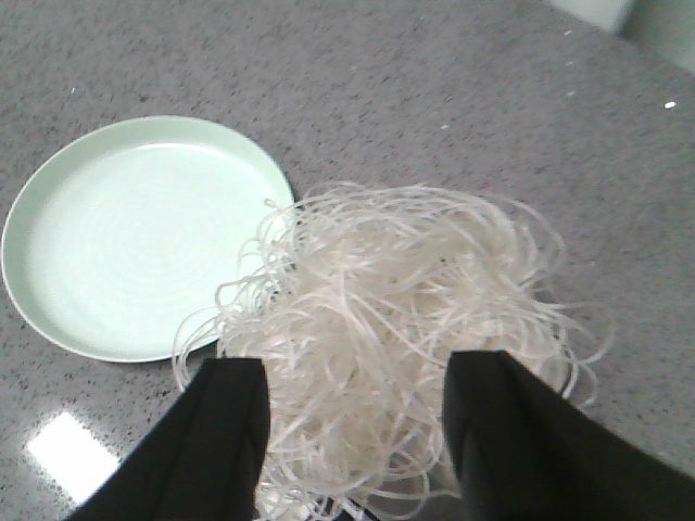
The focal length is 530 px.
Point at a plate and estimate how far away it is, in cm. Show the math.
Position in the image: (126, 230)
Edge pixels: (37, 329), (235, 131)
Apparent span = sqrt((235 - 37)^2 + (329 - 131)^2) = 280 px
Real span ≈ 18.5 cm
Depth = focal length * real span / apparent span = 530 * 18.5 / 280 = 35.0 cm
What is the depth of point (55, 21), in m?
0.465
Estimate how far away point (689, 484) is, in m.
0.067
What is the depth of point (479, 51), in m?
0.477
